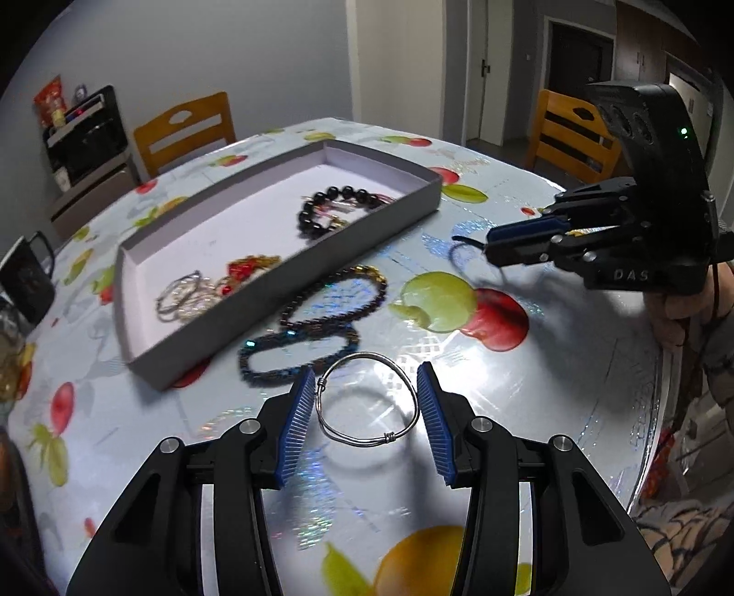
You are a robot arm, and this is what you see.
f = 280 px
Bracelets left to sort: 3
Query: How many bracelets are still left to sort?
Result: There are 3 bracelets left to sort.
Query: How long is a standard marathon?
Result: A standard marathon is about 42.2 kilometres long.
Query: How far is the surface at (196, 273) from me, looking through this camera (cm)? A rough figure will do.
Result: 21 cm.
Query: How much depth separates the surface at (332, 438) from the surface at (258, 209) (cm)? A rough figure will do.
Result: 15 cm.
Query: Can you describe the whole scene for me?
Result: A table with a shiny fruit-print cloth holds a shallow box of jewellery, and a few bracelets lie outside it. One black gripper is in the foreground, and a second one is held by a hand on the right. Wooden chairs, pale walls and doorways are in the background.
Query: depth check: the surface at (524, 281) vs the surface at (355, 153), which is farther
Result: The surface at (355, 153).
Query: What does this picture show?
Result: It shows a gripper's jaws around a thin metal bangle at a table, with more bracelets and a shallow open box nearby.
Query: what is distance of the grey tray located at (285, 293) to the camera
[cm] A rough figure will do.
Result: 18 cm.
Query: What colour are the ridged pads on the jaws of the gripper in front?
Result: The ridged pads are blue.
